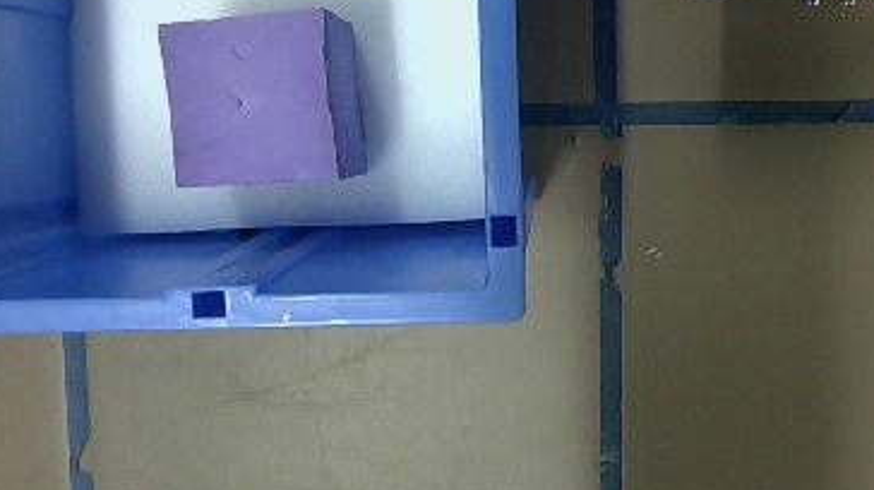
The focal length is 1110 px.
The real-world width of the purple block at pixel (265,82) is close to 7 centimeters.
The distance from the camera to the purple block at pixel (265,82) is 39 centimeters.
